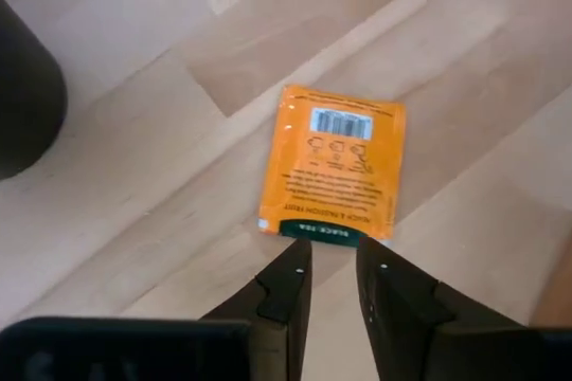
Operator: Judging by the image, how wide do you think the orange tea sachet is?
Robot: 6.5cm
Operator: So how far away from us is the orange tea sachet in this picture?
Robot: 16.8cm
